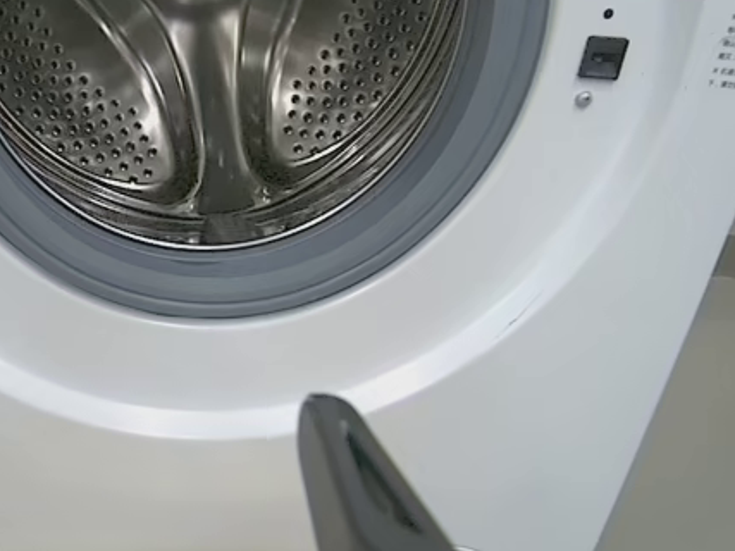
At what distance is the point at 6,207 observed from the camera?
1.386ft

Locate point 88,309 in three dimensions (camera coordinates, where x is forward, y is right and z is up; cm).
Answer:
(46.9, -15.8, -2.1)

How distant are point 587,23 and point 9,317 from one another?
34.2cm

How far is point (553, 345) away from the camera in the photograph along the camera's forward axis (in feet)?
1.73

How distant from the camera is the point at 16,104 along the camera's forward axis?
418 mm

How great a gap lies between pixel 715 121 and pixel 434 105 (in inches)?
5.42

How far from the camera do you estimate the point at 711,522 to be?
0.88 metres

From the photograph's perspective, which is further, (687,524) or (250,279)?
(687,524)

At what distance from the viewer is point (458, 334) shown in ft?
1.72

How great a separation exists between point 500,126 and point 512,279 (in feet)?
0.30

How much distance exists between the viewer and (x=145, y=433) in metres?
0.50

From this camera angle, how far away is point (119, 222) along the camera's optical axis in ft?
1.51

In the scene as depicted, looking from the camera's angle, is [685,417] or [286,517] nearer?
[286,517]

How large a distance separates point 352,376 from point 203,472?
10.9cm

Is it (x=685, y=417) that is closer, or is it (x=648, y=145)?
(x=648, y=145)

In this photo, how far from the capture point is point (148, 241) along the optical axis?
468mm

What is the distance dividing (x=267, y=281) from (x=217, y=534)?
0.18 meters

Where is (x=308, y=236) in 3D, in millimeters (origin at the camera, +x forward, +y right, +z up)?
(488, -33, 21)

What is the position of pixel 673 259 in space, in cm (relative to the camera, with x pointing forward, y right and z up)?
(51.5, 16.2, 0.8)

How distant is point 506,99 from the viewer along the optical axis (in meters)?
0.47

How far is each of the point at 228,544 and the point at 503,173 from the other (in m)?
0.29
